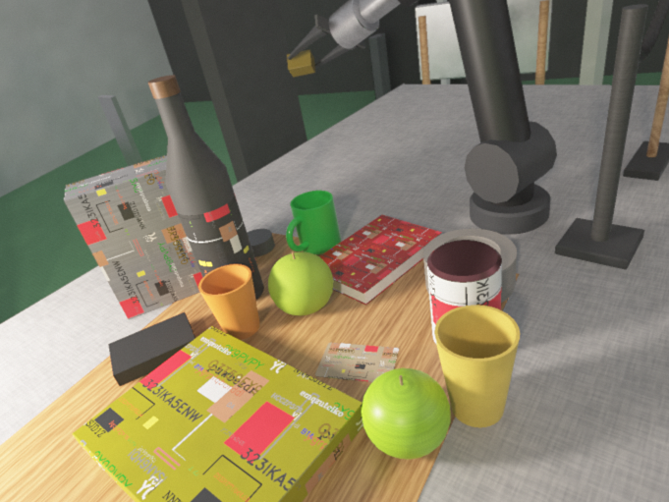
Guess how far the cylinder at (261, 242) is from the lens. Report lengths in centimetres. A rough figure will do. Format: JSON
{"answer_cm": 77}
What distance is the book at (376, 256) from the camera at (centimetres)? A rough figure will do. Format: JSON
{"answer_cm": 68}
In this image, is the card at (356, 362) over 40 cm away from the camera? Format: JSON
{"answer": true}
